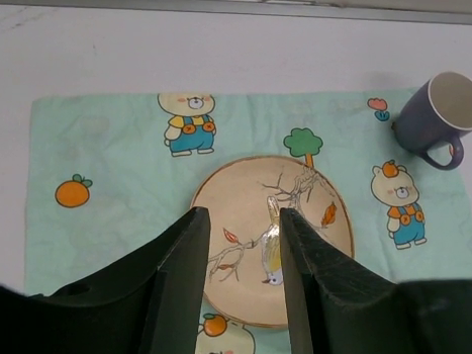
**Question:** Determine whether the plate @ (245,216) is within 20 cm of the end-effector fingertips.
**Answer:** No.

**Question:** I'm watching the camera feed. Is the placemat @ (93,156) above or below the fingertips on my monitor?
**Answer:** Above.

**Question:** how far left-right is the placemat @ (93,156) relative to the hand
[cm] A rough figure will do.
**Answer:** left 19

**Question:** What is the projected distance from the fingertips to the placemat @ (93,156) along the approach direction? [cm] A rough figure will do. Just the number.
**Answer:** 22

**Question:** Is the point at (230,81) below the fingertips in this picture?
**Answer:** No.

